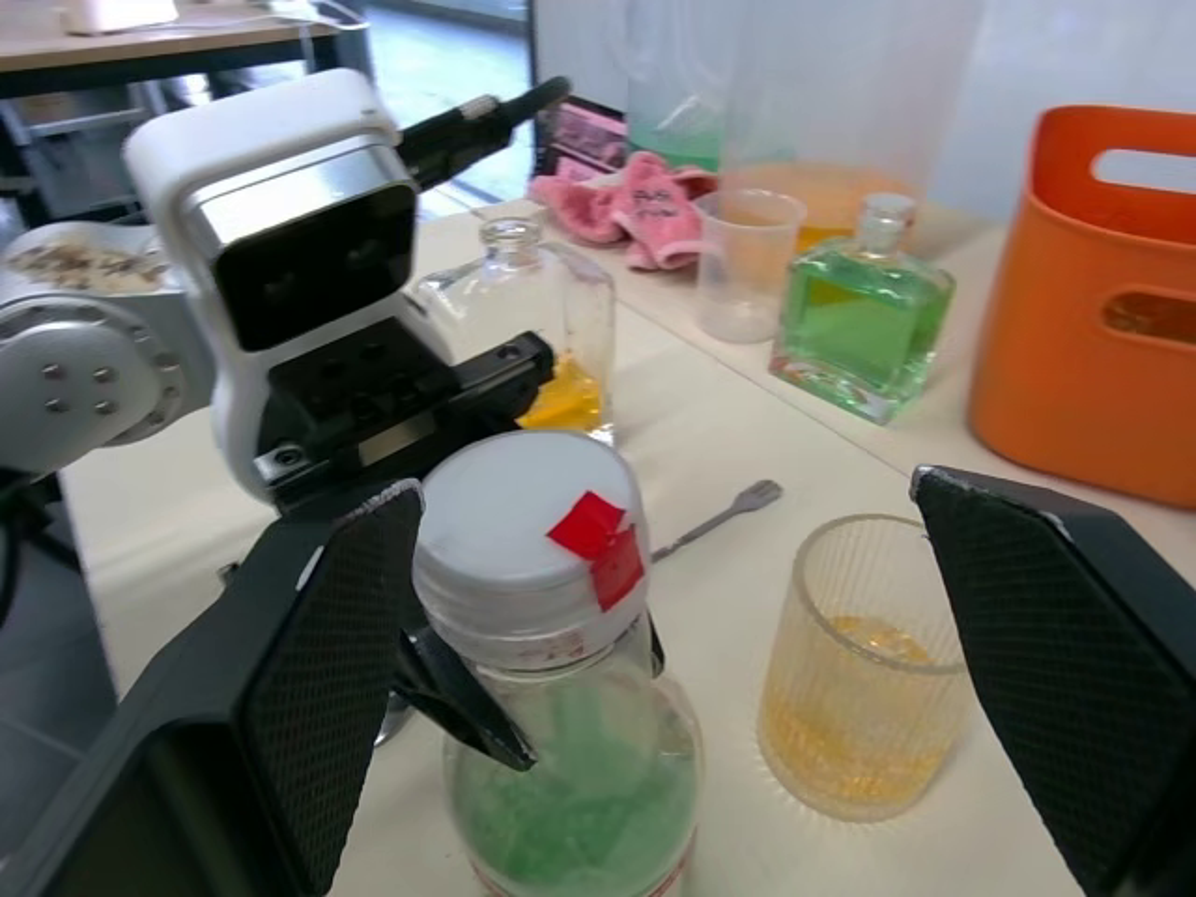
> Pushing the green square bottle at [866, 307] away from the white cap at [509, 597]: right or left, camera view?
right
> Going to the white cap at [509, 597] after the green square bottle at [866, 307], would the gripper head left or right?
left
